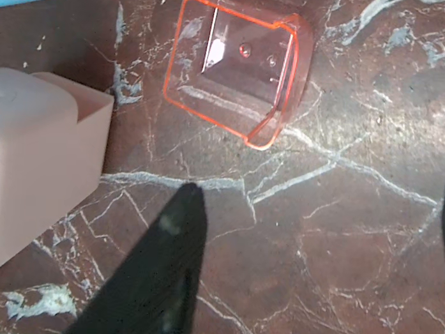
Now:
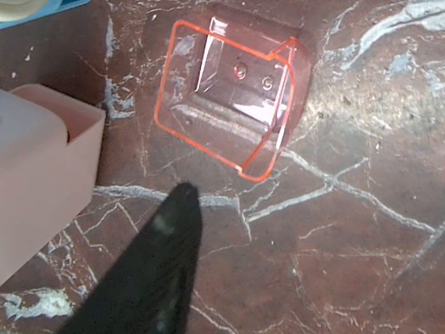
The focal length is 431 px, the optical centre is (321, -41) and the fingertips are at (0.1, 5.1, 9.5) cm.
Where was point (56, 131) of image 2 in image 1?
[68, 107]
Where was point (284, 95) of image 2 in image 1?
[288, 72]
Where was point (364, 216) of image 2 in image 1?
[367, 192]
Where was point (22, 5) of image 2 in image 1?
out of view
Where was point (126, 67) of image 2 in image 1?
[134, 52]
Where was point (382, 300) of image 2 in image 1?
[386, 279]
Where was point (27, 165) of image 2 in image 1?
[41, 135]
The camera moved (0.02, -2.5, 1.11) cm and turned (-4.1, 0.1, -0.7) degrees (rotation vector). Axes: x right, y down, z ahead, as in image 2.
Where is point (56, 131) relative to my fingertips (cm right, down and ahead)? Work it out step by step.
In image 1: (68, 107)
Lens distortion: small
Without the rotation = (68, 107) rotated by (4.1, -0.1, 0.7) degrees = (71, 70)
Disparity in y = 70 − 131 = -61 px
Pixels from centre = 70 − (-41) = 111 px
Depth = (focal length × move down − pixels from centre × move ahead) / disparity = (431 × (-2.5) − 111 × 1.11) / (-61) = (-1077.5 − 123.21) / (-61) = -1200.71 / (-61) = 19.7 cm
Right of the camera ≈ -12.1 cm
Down from the camera ≈ 7.4 cm
Offset = (right, down, depth) − fingertips = (-12.1, 7.4, 19.7) − (0.1, 5.1, 9.5) = (-12.2, 2.3, 10.2) cm
If I closed now, would that point be between the fingertips? no
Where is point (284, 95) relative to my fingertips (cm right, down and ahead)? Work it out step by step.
In image 1: (288, 72)
Lens distortion: small
Without the rotation = (288, 72) rotated by (4.1, -0.1, 0.7) degrees = (287, 39)
Disparity in y = 39 − 95 = -56 px
Pixels from centre = 39 − (-41) = 80 px
Depth = (focal length × move down − pixels from centre × move ahead) / disparity = (431 × (-2.5) − 80 × 1.11) / (-56) = (-1077.5 − 88.8) / (-56) = -1166.3 / (-56) = 20.8 cm
Right of the camera ≈ -1.8 cm
Down from the camera ≈ 6.2 cm
Offset = (right, down, depth) − fingertips = (-1.8, 6.2, 20.8) − (0.1, 5.1, 9.5) = (-1.9, 1.1, 11.3) cm
If I closed now, would that point be between the fingertips? no
